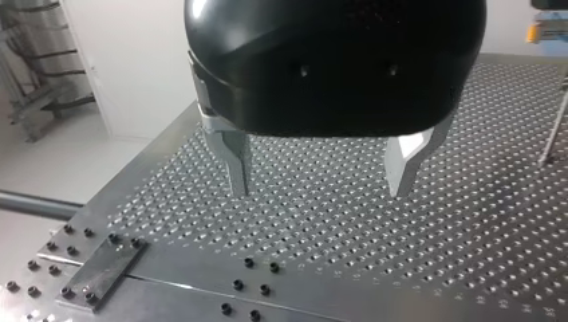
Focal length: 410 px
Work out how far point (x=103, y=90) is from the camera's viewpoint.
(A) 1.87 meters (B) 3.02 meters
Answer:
A
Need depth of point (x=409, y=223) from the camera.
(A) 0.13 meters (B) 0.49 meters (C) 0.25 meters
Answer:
B
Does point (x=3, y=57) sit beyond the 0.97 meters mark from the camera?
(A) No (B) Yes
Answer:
B
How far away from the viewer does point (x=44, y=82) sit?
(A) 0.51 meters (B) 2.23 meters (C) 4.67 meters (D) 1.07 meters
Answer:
B
